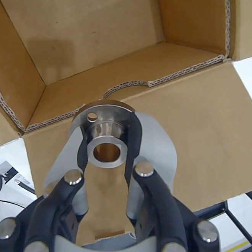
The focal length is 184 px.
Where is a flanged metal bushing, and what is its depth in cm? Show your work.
Pixel: (104, 157)
Opposite edges: (94, 164), (105, 100)
Span in pixels = sqrt((105 - 94)**2 + (164 - 100)**2) = 65 px
Physical span ~ 4.6 cm
Distance from the camera = focal length * physical span / span in pixels = 184 * 4.6 / 65 = 13.0 cm
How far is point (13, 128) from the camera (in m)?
0.183
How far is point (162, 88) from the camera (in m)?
0.181
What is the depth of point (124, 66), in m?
0.259
